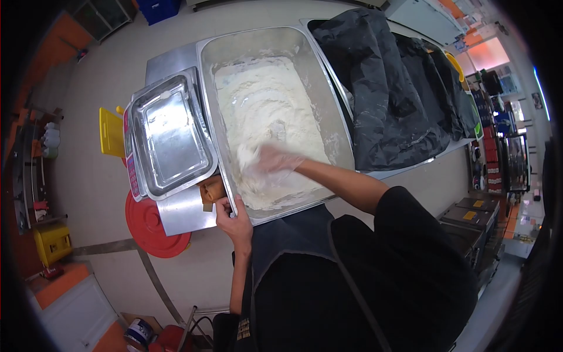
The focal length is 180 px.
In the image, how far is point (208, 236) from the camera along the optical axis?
1274 mm

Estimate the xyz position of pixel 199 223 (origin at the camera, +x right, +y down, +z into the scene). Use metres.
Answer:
(-0.253, 0.129, 0.511)

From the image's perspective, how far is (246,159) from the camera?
42.1 cm

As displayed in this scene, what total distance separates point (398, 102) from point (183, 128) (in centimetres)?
65.9

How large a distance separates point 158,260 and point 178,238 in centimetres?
68.6

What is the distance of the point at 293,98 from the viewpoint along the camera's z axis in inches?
21.16

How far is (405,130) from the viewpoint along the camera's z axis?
0.488 metres

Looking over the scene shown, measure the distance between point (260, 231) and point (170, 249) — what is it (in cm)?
82.9

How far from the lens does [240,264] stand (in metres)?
0.373

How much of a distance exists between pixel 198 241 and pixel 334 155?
1.236 meters

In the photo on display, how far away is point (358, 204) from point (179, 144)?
433mm

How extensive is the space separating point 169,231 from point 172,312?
1.600m

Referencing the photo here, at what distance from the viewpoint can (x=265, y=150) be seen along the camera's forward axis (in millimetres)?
405

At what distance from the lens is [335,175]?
348mm

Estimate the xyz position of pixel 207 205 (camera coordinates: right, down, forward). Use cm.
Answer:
(-22.2, 6.8, 50.9)

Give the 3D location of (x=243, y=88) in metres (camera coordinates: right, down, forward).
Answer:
(-0.122, -0.302, 0.517)

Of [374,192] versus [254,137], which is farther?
[254,137]

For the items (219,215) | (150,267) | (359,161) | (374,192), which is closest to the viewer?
(374,192)

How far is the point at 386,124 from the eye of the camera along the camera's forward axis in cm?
49.4

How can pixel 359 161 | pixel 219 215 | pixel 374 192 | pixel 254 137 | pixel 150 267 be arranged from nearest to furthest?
pixel 374 192
pixel 219 215
pixel 359 161
pixel 254 137
pixel 150 267

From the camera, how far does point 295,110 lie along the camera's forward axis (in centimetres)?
54.0

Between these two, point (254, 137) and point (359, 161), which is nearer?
point (359, 161)
